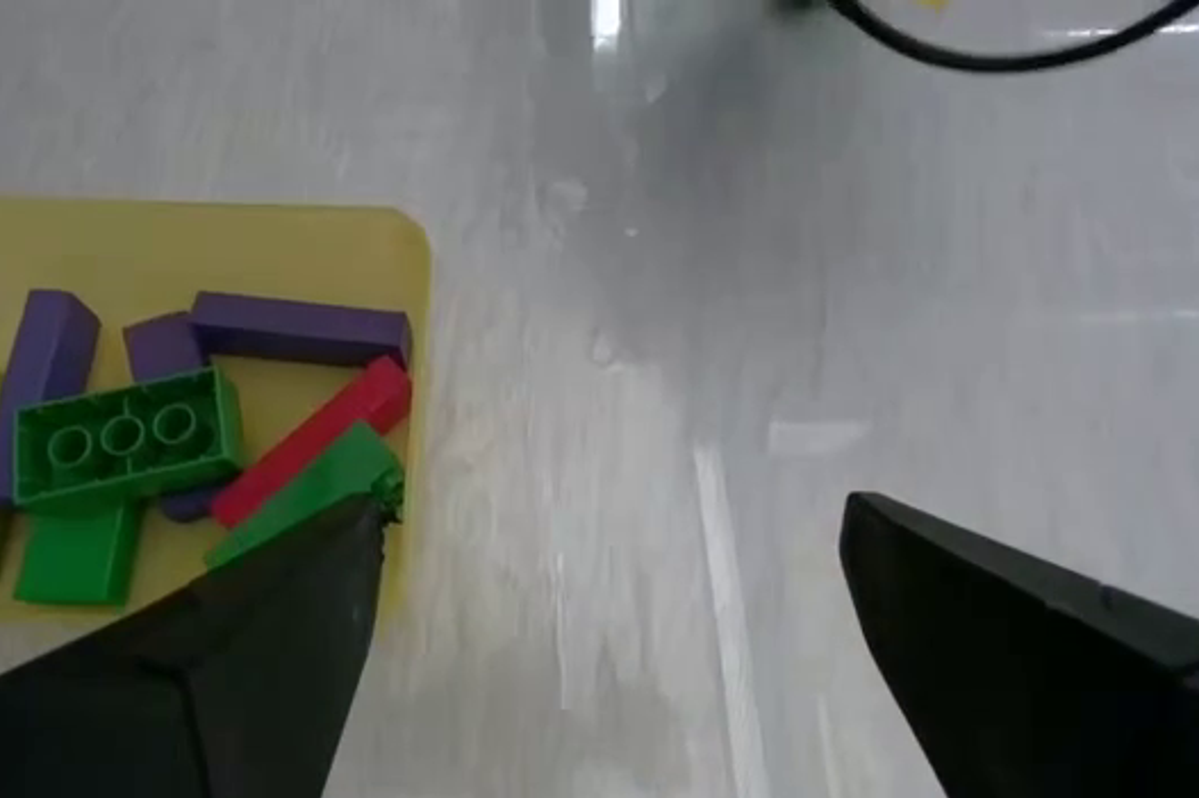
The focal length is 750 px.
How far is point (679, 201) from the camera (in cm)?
32.6
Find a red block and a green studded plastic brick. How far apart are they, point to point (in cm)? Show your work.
Red block: at (376, 399), depth ≈ 25.4 cm
Green studded plastic brick: at (137, 442), depth ≈ 24.7 cm
Difference across the image ≈ 7.9 cm
Depth difference = 25.4 − 24.7 = 0.7 cm
Total distance = √(difference across the image² + depth difference²) = √(7.9² + 0.7²) = 7.9 cm
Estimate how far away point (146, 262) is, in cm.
25.8
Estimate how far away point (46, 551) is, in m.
0.242
